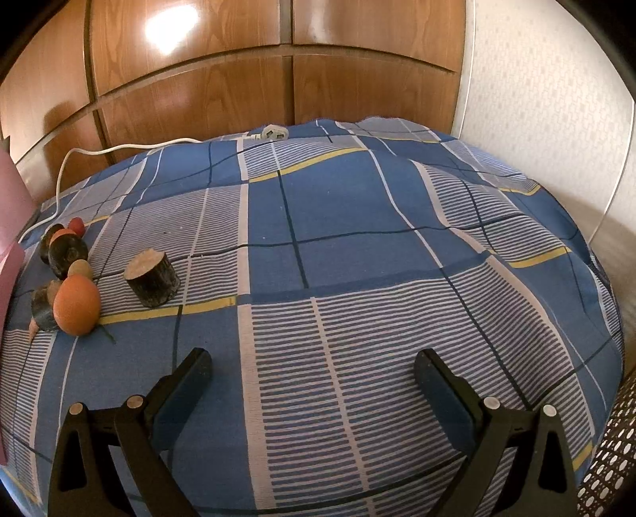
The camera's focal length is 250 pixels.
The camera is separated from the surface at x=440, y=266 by 6.2 in.
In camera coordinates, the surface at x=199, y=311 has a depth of 5.2 in.
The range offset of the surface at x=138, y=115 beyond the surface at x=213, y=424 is 8.3 in.
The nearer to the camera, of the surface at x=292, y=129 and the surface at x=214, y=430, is the surface at x=214, y=430.
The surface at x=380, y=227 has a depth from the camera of 7.4 in.
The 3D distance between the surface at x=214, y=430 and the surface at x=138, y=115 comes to 20.5 in.
